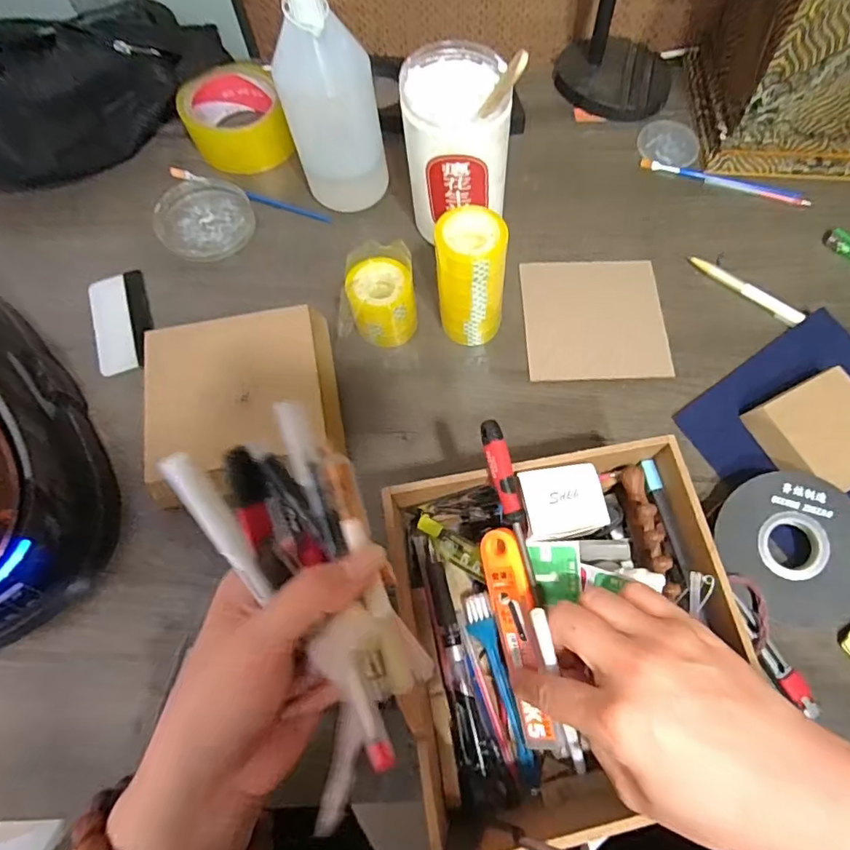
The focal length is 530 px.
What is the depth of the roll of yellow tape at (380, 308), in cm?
43.8
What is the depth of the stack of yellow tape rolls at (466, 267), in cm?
42.0
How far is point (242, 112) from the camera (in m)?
0.50
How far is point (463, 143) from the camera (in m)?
0.40
